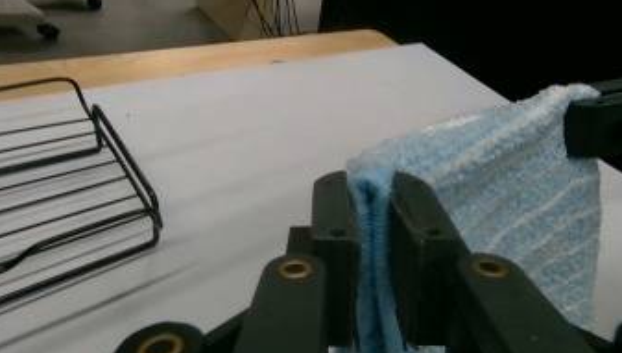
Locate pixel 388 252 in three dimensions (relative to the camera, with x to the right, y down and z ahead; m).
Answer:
(0.018, 0.018, 0.093)

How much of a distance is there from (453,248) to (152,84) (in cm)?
39.2

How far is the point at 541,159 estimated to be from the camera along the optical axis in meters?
0.160

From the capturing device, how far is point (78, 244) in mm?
255

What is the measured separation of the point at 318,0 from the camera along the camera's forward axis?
1826 millimetres

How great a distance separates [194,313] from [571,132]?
0.215 m

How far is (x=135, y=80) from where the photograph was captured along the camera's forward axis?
1.414 ft

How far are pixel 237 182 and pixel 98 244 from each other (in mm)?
109

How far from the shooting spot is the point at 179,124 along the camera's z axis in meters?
0.365

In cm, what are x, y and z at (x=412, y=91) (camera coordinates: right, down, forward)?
(13.3, -11.1, 51.9)

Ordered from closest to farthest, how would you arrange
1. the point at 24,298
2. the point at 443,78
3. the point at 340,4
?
the point at 24,298
the point at 443,78
the point at 340,4

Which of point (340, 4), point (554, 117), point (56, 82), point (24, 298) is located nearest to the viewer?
point (554, 117)

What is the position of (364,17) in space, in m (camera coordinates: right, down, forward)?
(0.197, -0.580, 1.459)

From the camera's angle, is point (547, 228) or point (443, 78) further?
point (443, 78)

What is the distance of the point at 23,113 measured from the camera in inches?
13.18

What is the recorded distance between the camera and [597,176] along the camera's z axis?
0.172 metres

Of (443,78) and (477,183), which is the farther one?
(443,78)

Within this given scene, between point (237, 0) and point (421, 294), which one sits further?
point (237, 0)

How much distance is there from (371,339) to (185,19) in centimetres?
204.1

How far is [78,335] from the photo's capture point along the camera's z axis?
0.703ft

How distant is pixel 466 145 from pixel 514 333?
82mm

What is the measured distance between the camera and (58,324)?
0.711 feet

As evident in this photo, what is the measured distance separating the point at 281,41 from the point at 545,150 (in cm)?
47.5
